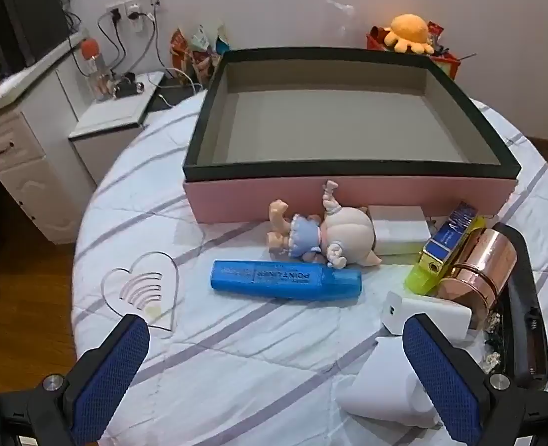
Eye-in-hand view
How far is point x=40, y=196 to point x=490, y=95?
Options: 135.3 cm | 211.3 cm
211.3 cm
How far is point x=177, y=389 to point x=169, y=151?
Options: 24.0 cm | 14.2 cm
24.0 cm
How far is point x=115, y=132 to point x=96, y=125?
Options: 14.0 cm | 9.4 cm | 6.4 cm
9.4 cm
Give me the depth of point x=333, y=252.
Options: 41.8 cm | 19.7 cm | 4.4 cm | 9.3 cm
19.7 cm
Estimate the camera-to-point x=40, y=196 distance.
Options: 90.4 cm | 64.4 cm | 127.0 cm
90.4 cm
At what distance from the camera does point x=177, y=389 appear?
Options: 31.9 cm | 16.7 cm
16.7 cm
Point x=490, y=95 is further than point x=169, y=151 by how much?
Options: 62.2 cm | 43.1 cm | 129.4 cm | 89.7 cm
89.7 cm
